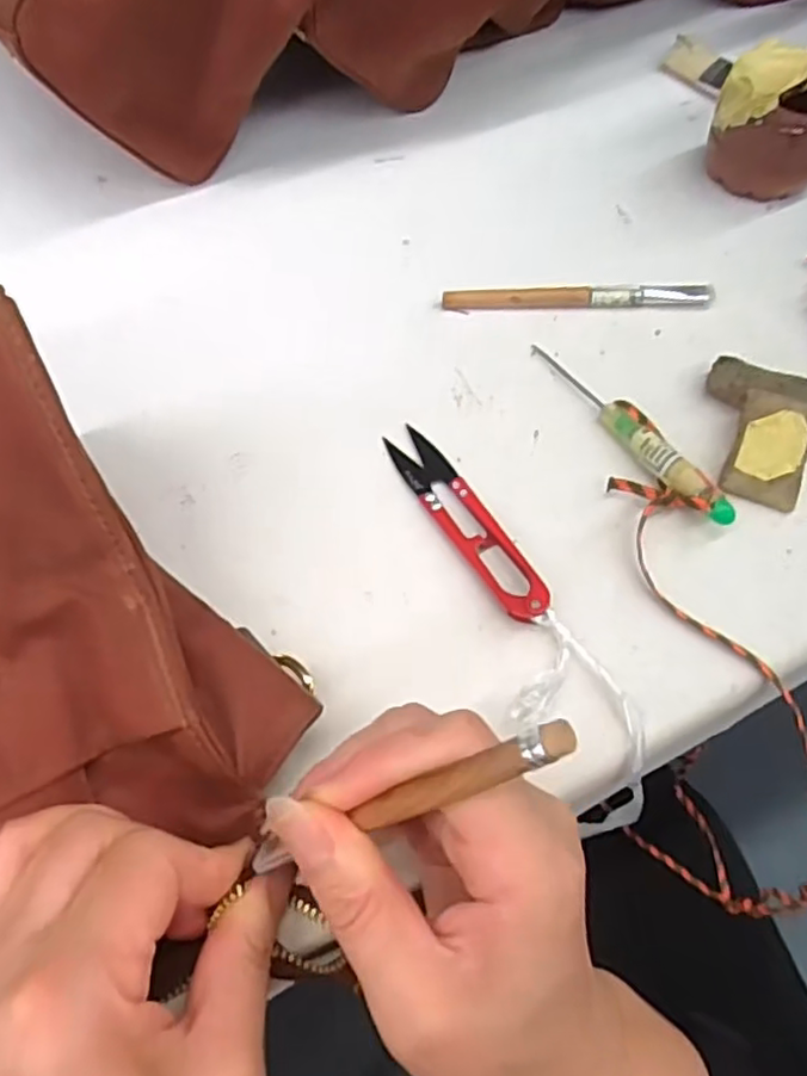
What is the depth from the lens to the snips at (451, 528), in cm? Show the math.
Opposite edges: (385, 438), (531, 624)
True span parallel to the image plane ~ 9.4 cm
Apparent span = sqrt((531 - 385)**2 + (624 - 438)**2) = 236 px
Focal length ~ 770 px
Distance = focal length * true span / apparent span = 770 * 9.4 / 236 = 30.7 cm
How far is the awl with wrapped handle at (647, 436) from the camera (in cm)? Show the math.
Opposite edges: (535, 344), (722, 526)
True span parallel to the image plane ~ 11.0 cm
Apparent span = sqrt((722 - 535)**2 + (526 - 344)**2) = 261 px
Distance = focal length * true span / apparent span = 770 * 11.0 / 261 = 32.5 cm
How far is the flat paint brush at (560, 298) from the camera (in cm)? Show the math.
Opposite edges: (440, 300), (714, 295)
True span parallel to the image plane ~ 13.0 cm
Apparent span = sqrt((714 - 440)**2 + (300 - 295)**2) = 274 px
Distance = focal length * true span / apparent span = 770 * 13.0 / 274 = 36.5 cm
